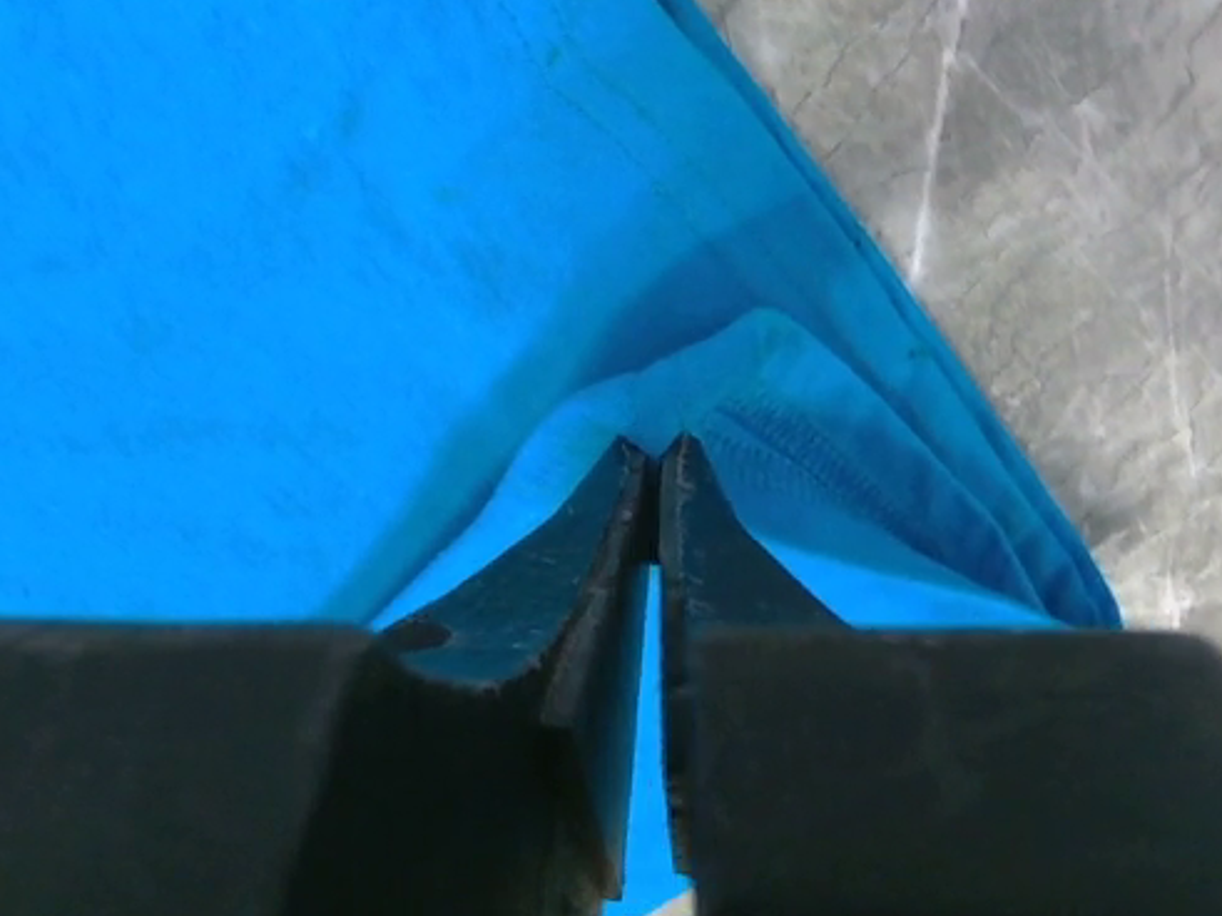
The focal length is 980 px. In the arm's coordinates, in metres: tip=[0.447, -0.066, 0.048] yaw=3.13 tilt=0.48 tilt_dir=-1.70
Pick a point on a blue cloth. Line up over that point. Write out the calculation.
Blue cloth: at (332, 180)
Spot straight below the gripper: (654, 370)
Error right in the picture ≈ -0.052 m
Error up in the picture ≈ 0.037 m
Picture right, in the arm's axes = (cos(yaw), sin(yaw)) = (cos(3.13), sin(3.13)) = (-1.000, 0.012)
Picture up, in the arm's axes = (-sin(yaw), cos(yaw)) = (-0.012, -1.000)
Move = error right × picture right + error up × picture up = -0.052 × (-1.000, 0.012) + 0.037 × (-0.012, -1.000) = (0.052, -0.038) m
Goal = tip + move = (0.447, -0.066) + (0.052, -0.038) = (0.499, -0.104) m
Length of the move = √(0.052² + (-0.038)²) = 0.064 m
Lined up before moving (within 0.02 m)? 0.064 ≥ 0.02, so no
